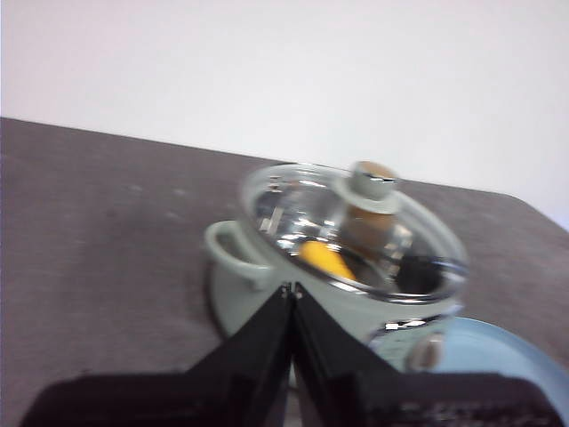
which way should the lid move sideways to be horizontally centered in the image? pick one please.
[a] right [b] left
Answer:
b
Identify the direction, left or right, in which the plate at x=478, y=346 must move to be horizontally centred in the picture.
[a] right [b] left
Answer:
b
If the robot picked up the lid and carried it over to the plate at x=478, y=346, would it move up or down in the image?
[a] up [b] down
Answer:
b
